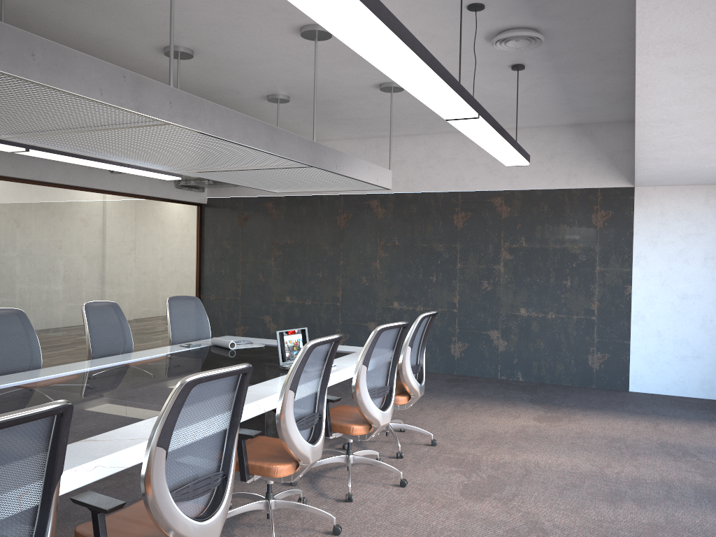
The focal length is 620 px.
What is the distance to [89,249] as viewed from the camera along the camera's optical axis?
27.1 feet

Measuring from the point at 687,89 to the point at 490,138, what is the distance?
1.32 metres

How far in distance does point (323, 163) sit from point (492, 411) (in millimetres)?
3312

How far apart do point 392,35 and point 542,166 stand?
6169mm

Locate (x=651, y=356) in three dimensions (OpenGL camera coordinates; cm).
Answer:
(360, -109, -761)

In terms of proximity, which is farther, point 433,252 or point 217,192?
point 217,192

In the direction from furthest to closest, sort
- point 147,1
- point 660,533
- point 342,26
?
point 147,1 → point 660,533 → point 342,26

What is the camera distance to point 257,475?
3.47 metres

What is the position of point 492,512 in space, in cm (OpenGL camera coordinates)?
(85, -154, -392)

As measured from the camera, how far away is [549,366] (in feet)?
26.6

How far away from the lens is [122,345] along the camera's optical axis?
217 inches

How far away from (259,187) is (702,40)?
4610mm

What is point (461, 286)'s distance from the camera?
8.57 metres

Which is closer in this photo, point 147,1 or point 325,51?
point 147,1

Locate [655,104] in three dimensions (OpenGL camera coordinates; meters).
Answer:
(1.77, 0.97, -3.68)

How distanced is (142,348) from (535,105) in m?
6.41

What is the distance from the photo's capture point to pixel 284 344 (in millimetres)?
4717

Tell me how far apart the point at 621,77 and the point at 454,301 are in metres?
3.74

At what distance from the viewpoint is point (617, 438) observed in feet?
18.5

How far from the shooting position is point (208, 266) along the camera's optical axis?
33.8ft

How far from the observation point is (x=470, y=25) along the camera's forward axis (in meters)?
4.64

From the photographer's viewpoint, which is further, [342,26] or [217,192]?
[217,192]

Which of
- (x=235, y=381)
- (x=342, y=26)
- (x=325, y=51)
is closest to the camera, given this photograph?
(x=342, y=26)
